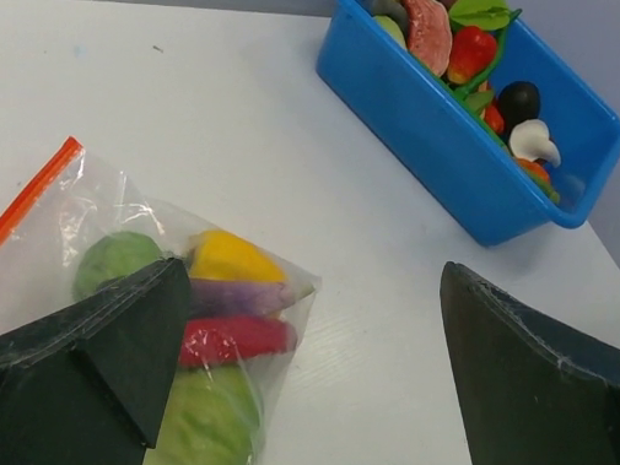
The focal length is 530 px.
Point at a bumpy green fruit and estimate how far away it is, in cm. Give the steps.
Pixel: (124, 252)
Endpoints: (75, 278), (150, 238)
Span in the image = sqrt((150 - 75)^2 + (278 - 238)^2) = 85 px
True span ≈ 6.0 cm
Depth = focal length * true span / span in the image = 530 * 6.0 / 85 = 37.4 cm
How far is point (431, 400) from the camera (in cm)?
51.7
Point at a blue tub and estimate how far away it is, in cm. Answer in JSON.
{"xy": [395, 96], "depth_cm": 61.7}
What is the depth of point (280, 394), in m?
0.451
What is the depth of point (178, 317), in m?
0.148
